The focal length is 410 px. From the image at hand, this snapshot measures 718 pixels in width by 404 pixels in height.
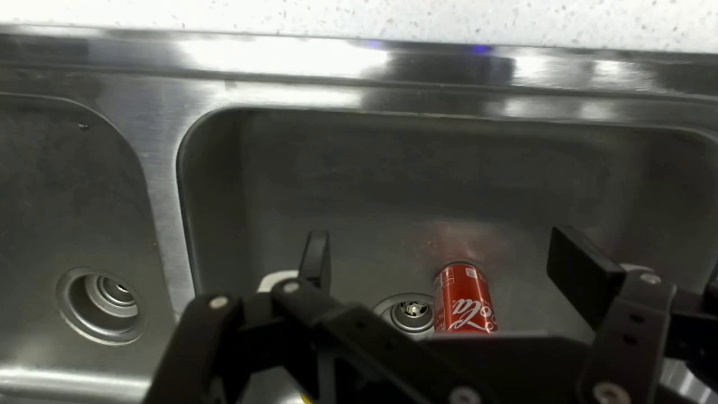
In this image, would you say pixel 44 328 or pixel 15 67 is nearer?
pixel 15 67

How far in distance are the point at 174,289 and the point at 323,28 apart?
220 mm

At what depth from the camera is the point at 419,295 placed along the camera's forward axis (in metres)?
0.452

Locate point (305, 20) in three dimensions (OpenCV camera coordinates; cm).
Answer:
(-3.0, -9.5, 21.9)

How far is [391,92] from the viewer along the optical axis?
0.230 metres

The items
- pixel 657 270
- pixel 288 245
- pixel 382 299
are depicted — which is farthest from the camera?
pixel 382 299

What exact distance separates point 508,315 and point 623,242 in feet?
0.464

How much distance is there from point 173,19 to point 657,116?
27.1 centimetres

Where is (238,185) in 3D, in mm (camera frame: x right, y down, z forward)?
(-110, -11, 361)

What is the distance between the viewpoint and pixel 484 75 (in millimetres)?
218

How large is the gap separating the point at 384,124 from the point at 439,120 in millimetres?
48

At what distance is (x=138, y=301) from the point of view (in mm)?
493

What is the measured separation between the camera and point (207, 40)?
226 millimetres

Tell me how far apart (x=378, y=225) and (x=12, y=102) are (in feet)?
1.215

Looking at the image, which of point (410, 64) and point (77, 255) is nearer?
point (410, 64)

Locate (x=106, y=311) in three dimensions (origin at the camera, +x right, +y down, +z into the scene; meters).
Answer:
(-0.328, 0.146, 0.524)

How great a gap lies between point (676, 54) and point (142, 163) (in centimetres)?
31.3

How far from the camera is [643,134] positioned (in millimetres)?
320

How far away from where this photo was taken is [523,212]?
1.286 feet

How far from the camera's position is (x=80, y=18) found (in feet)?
0.754

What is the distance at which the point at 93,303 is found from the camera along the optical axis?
522 millimetres

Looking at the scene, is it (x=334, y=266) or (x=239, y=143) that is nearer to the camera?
(x=239, y=143)

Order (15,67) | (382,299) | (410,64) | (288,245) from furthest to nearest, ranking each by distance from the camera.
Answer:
(382,299) → (288,245) → (15,67) → (410,64)
